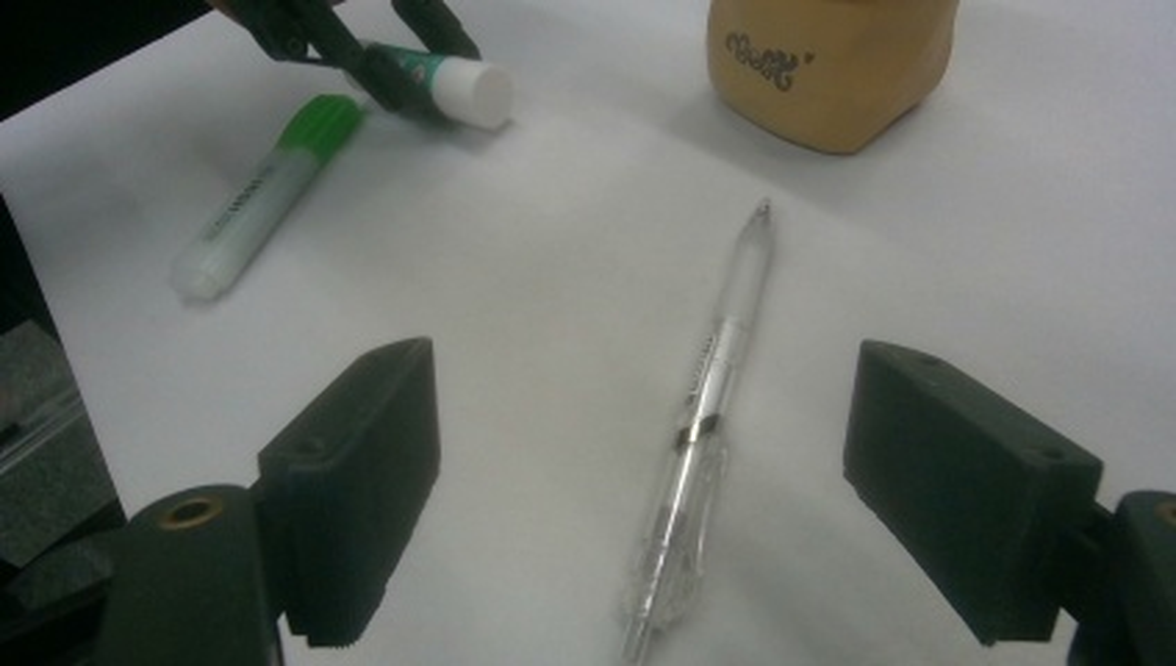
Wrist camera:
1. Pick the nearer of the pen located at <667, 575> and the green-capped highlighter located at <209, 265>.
the pen
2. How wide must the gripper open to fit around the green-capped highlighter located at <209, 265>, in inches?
That'd be about 0.8 inches.
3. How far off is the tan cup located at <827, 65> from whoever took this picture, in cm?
Around 19.1 centimetres.
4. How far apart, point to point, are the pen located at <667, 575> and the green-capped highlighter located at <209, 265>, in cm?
I'd say 21.4 centimetres.
